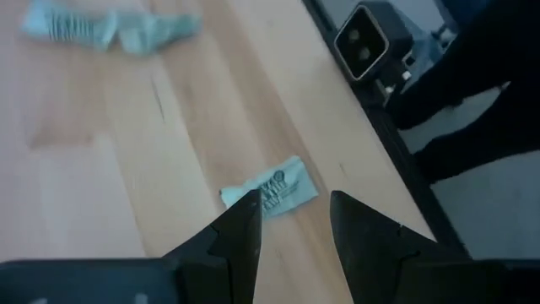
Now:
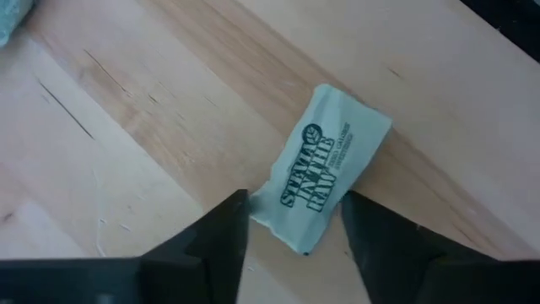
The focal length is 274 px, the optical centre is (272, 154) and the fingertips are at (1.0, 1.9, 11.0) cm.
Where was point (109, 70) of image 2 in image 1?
[194, 93]
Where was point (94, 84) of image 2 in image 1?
[182, 95]
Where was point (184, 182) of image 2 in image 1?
[204, 169]
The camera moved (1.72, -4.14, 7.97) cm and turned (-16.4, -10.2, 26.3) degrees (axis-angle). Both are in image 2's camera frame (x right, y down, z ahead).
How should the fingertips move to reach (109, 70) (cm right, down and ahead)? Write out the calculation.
Match in image 1: (194, 93)
Lens distortion: small
Without the rotation = (194, 93) rotated by (16.4, 10.2, -26.3) degrees = (201, 44)
Shift in x = 201 - 109 = 92 px
Pixels from centre = 201 - 272 = -71 px
Depth = (focal length × move right - pixels from centre × move ahead) / shift = (274 × 1.72 - (-71) × 7.97) / 92 = (471.28 - (-565.87)) / 92 = 1037.15 / 92 = 11.3 cm
Right of the camera = (x - centre x) × depth / focal length = (109 - 272) × 11.3 / 274 = -6.7 cm
Down from the camera = (y - centre y) × depth / focal length = (70 - 154) × 11.3 / 274 = -3.5 cm
Offset = (right, down, depth) - fingertips = (-6.7, -3.5, 11.3) - (1.0, 1.9, 11.0) = (-7.7, -5.4, 0.3) cm
If I closed now, would that point be between the fingertips? no
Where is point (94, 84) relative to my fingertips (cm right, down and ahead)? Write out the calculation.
Match in image 1: (182, 95)
Lens distortion: small
Without the rotation = (182, 95) rotated by (16.4, 10.2, -26.3) degrees = (192, 52)
Shift in x = 192 - 94 = 98 px
Pixels from centre = 192 - 272 = -80 px
Depth = (focal length × move right - pixels from centre × move ahead) / shift = (274 × 1.72 - (-80) × 7.97) / 98 = (471.28 - (-637.6)) / 98 = 1108.88 / 98 = 11.3 cm
Right of the camera = (x - centre x) × depth / focal length = (94 - 272) × 11.3 / 274 = -7.3 cm
Down from the camera = (y - centre y) × depth / focal length = (84 - 154) × 11.3 / 274 = -2.9 cm
Offset = (right, down, depth) - fingertips = (-7.3, -2.9, 11.3) - (1.0, 1.9, 11.0) = (-8.3, -4.8, 0.3) cm
If I closed now, would that point be between the fingertips? no
